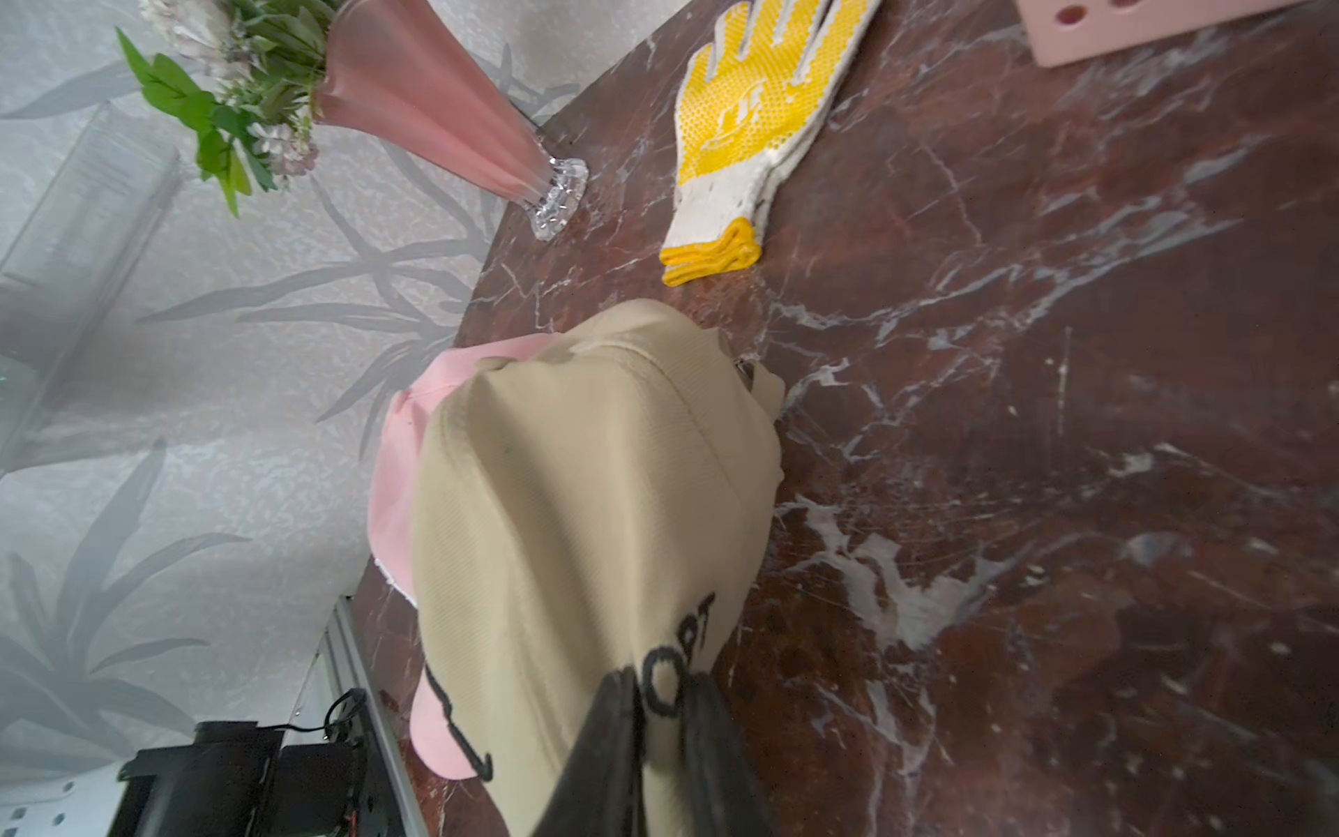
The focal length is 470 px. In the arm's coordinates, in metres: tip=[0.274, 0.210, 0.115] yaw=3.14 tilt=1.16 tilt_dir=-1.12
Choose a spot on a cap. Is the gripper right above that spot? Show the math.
Cap: at (593, 508)
Spot straight below the gripper: (881, 699)
Offset right in the image ≈ -0.005 m
Offset up in the image ≈ 0.033 m
Image right, in the arm's axes = (cos(yaw), sin(yaw)) = (cos(3.14), sin(3.14)) = (-1.000, 0.002)
Image up, in the arm's axes = (-sin(yaw), cos(yaw)) = (-0.002, -1.000)
Move = offset right × image right + offset up × image up = -0.005 × (-1.000, 0.002) + 0.033 × (-0.002, -1.000) = (0.005, -0.033) m
New position = tip + move = (0.274, 0.210) + (0.005, -0.033) = (0.279, 0.177) m
Distance to move = √(0.005² + (-0.033)²) = 0.033 m
Lined up (within 0.02 m)? 0.033 ≥ 0.02, so no
